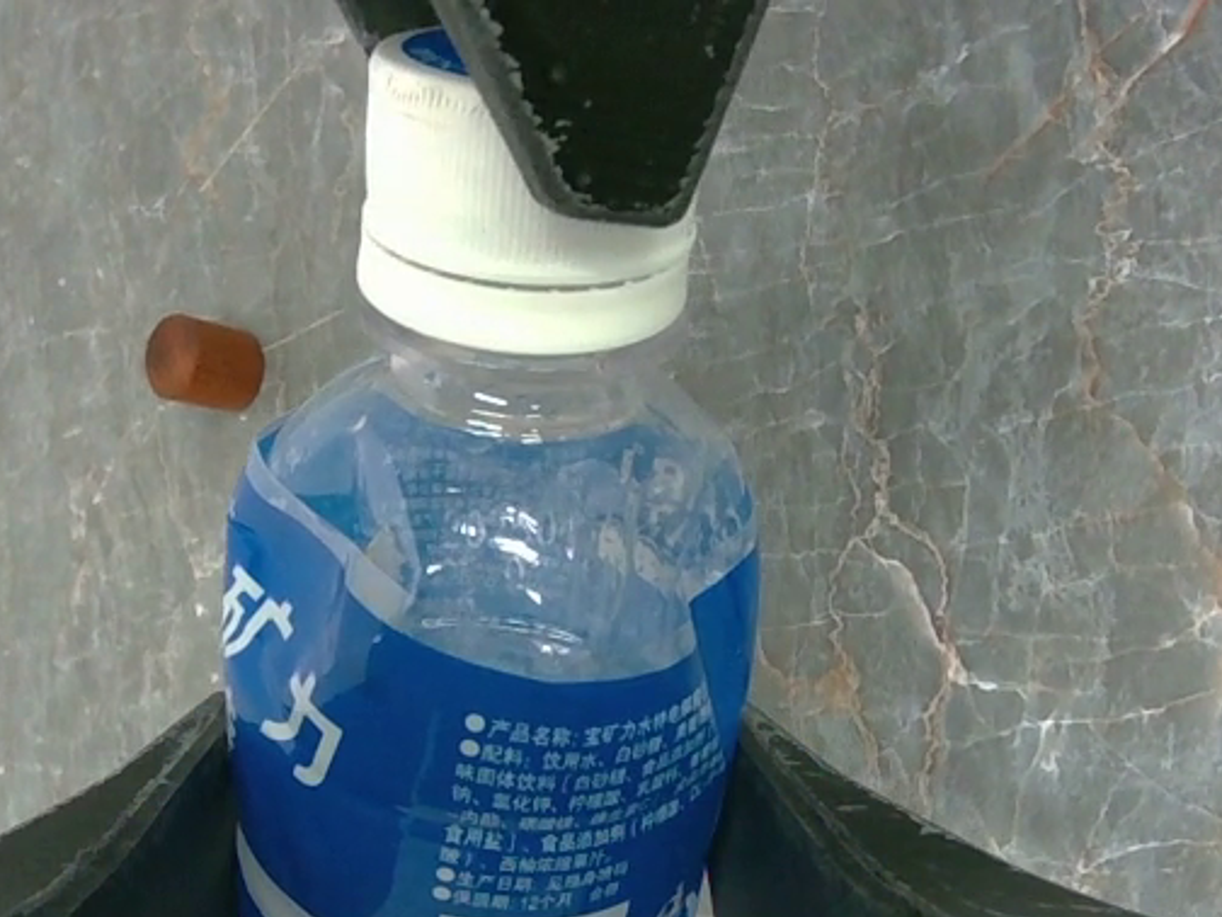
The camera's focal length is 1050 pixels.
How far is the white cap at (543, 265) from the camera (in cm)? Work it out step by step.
Real size ≈ 2.8 cm
Edge pixels: (367, 140), (645, 339)
Size in pixels = √((645 − 367)² + (339 − 140)²) = 342 px
Distance = focal length × real size / size in pixels = 1050 × 2.8 / 342 = 8.6 cm
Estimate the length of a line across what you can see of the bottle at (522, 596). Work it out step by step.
Real size ≈ 5.8 cm
Edge pixels: (226, 596), (755, 596)
Size in pixels = 755 − 226 = 529 px
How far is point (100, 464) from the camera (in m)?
0.42
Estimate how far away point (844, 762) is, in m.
0.25
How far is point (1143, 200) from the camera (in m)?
0.21
